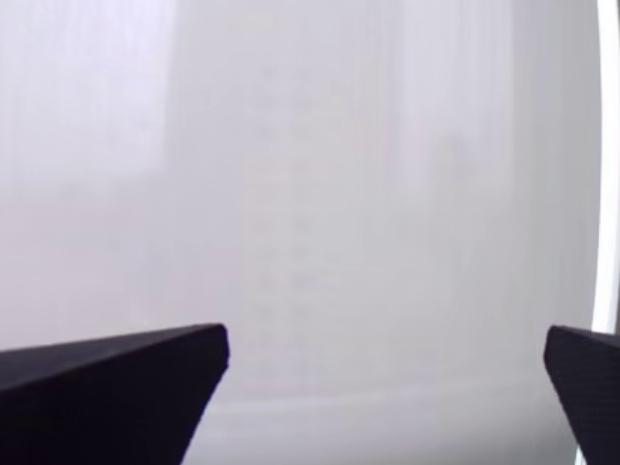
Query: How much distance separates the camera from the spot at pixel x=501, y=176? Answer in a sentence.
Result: The spot at pixel x=501, y=176 sits about 55.0 cm away.
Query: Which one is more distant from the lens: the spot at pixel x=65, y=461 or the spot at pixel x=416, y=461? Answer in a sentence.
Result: The spot at pixel x=416, y=461 is the farther one.
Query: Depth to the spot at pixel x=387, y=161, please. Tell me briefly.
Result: Roughly 51.8 cm from the viewpoint.
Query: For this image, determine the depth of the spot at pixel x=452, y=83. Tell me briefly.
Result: Around 52.6 cm.
